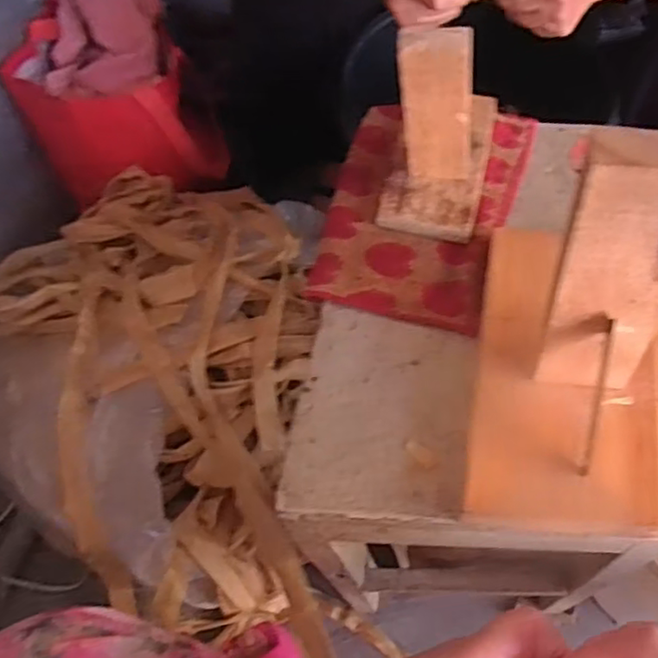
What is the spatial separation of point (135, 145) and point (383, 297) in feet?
1.641

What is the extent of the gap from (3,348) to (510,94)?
2.091 ft

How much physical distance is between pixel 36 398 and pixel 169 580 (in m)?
0.237

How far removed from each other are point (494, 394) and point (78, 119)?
2.147 feet

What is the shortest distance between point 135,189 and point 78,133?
8.7cm

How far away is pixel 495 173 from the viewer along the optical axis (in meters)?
0.508

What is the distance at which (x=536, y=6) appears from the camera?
479 mm

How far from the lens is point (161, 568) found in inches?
25.22

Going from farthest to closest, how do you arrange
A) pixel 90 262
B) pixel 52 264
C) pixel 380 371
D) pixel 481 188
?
pixel 52 264
pixel 90 262
pixel 481 188
pixel 380 371

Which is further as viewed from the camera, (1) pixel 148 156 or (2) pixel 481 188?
(1) pixel 148 156

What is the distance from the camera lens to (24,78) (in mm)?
865

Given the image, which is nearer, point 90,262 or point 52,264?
point 90,262

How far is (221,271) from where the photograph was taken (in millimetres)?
674

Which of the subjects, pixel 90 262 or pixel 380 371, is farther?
pixel 90 262

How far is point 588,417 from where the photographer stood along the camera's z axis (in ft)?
1.184

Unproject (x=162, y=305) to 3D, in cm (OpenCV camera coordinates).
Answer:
(-14.4, -2.1, 66.8)

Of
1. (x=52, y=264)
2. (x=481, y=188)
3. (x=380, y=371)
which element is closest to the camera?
(x=380, y=371)

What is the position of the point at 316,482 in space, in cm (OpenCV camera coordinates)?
(-0.1, 9.4, 40.1)

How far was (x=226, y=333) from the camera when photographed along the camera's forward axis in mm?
660

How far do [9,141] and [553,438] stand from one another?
2.477 feet

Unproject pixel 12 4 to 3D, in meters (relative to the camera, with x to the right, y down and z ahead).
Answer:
(-0.343, -0.374, 0.862)

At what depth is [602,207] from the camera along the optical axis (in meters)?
0.242

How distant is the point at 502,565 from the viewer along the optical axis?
23.57 inches
